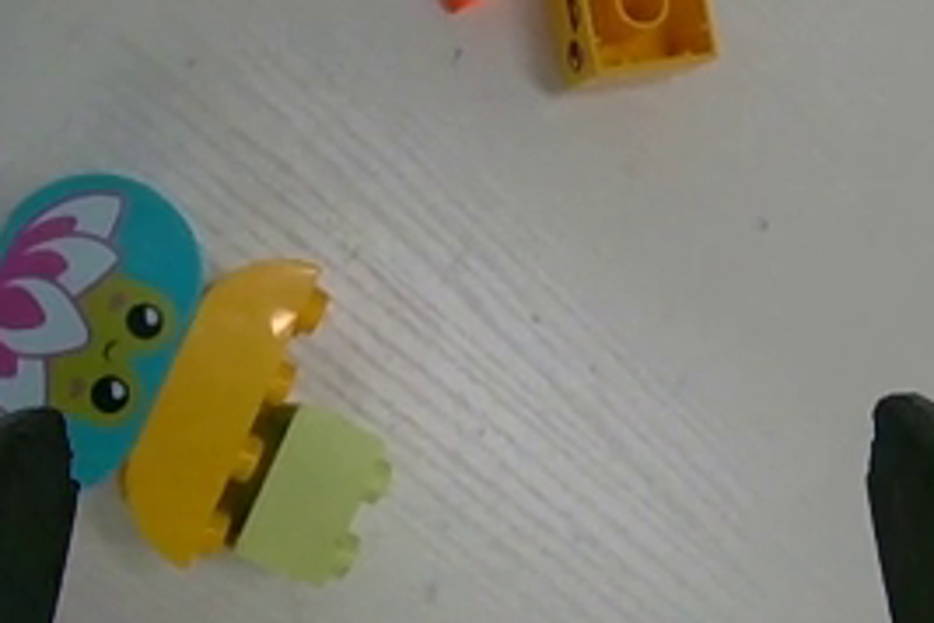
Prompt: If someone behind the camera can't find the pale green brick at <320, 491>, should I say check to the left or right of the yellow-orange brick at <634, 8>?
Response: left

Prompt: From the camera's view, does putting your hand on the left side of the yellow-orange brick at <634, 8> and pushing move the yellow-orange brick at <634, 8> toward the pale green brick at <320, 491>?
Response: no

